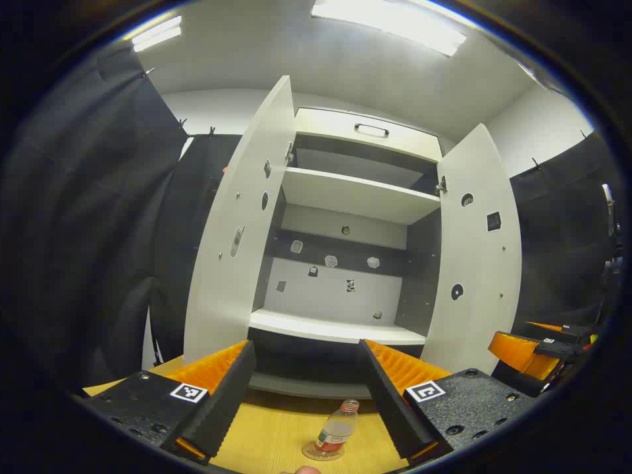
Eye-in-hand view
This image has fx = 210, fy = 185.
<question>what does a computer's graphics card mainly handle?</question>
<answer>rendering images and video</answer>
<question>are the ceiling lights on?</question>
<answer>yes, they're on</answer>
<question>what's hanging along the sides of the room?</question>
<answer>dark curtains are hanging on both sides of the room.</answer>
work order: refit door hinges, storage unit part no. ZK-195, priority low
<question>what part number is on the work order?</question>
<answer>the part number on the work order is ZK-195.</answer>
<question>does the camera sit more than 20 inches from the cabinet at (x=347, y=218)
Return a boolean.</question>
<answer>True</answer>
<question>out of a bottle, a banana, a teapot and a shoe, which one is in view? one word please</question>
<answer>bottle</answer>
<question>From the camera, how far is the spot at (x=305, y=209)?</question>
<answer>About 31.3 inches</answer>
